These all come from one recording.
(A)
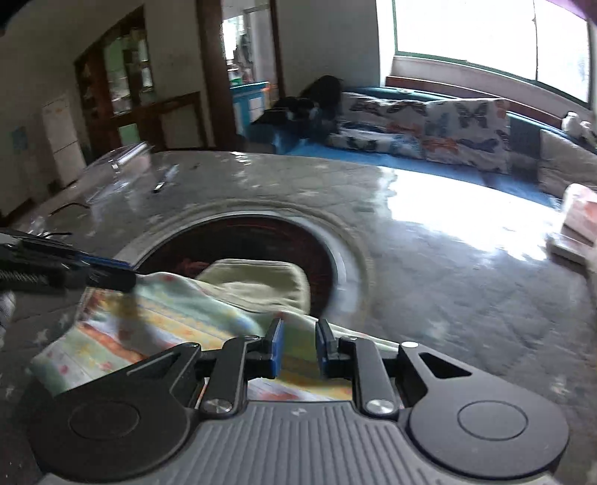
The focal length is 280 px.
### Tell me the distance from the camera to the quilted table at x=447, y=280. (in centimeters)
Estimated at 23.5 centimetres.

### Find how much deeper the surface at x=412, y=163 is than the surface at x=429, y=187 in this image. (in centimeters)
97.5 centimetres behind.

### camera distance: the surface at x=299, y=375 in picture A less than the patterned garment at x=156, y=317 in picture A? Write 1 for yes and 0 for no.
1

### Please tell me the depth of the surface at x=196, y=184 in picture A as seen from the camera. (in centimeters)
Around 46.1 centimetres.

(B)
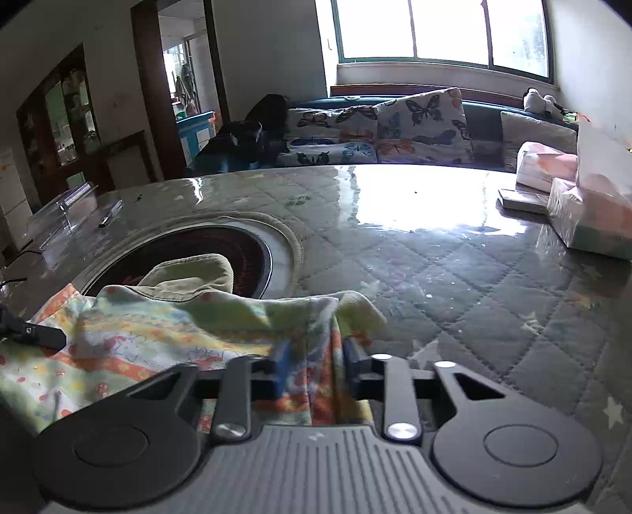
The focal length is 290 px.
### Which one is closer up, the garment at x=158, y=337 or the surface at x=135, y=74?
Should be the garment at x=158, y=337.

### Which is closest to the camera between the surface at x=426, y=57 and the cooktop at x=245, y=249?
The cooktop at x=245, y=249.

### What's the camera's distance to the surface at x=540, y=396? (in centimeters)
12.3 centimetres or so.

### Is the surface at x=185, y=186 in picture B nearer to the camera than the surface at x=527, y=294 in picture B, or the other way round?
The nearer one is the surface at x=527, y=294 in picture B.

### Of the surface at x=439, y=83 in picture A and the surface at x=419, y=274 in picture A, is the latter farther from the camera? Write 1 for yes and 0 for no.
0

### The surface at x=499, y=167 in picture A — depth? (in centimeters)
The depth is 127.9 centimetres.

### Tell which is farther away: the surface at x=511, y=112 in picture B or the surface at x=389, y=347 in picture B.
The farther one is the surface at x=511, y=112 in picture B.

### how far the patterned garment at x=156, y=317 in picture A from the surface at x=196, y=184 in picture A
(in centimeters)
I'd say 32.7 centimetres.

